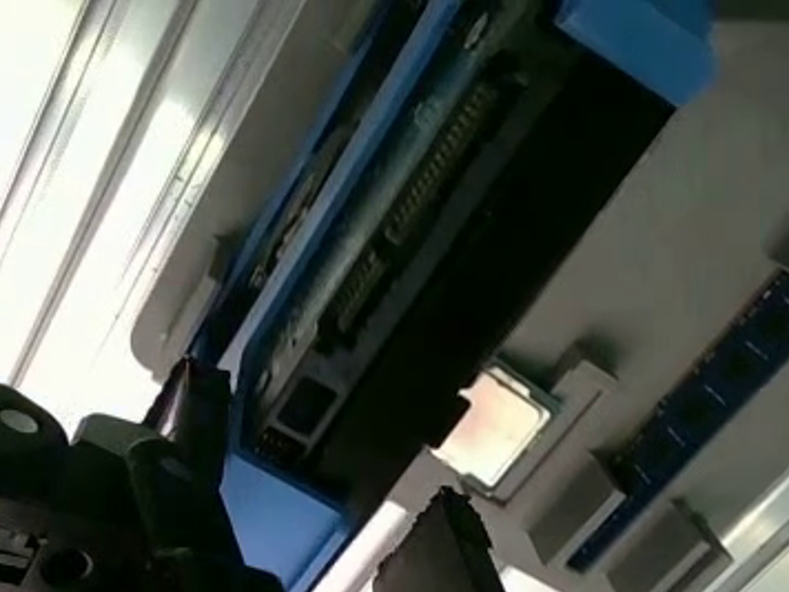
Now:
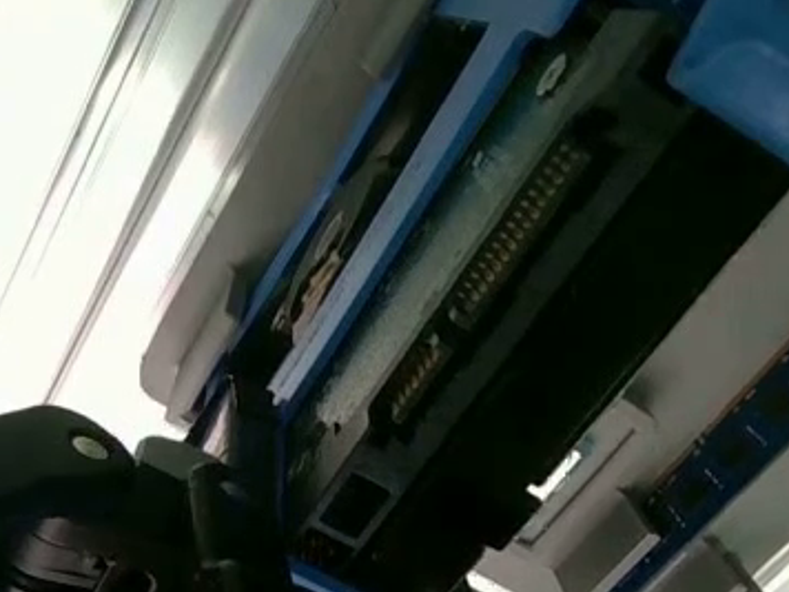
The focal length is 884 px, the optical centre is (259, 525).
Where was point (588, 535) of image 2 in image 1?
[555, 493]
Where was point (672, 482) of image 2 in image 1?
[638, 441]
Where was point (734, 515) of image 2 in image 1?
[698, 474]
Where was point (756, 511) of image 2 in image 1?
[716, 470]
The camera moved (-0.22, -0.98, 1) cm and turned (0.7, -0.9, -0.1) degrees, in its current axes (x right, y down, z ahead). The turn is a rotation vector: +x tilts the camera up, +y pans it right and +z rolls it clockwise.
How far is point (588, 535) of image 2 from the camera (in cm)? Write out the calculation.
In image 1: (555, 493)
Lens distortion: small
With the camera's turn undone = (555, 493) rotated by (-0.7, 0.9, 0.1) degrees = (570, 504)
Disparity in y = 504 - 535 = -31 px
Pixels from centre = 504 - 525 = -21 px
Depth = (focal length * move down - pixels from centre * move ahead) / disparity = (884 * (-0.98) - (-21) * 1) / (-31) = (-866.32 - (-21)) / (-31) = -845.32 / (-31) = 27.3 cm
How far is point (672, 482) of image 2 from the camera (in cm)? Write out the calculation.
In image 1: (638, 441)
Lens distortion: small
With the camera's turn undone = (638, 441) rotated by (-0.7, 0.9, 0.1) degrees = (654, 452)
Disparity in y = 452 - 482 = -30 px
Pixels from centre = 452 - 525 = -73 px
Depth = (focal length * move down - pixels from centre * move ahead) / disparity = (884 * (-0.98) - (-73) * 1) / (-30) = (-866.32 - (-73)) / (-30) = -793.32 / (-30) = 26.4 cm
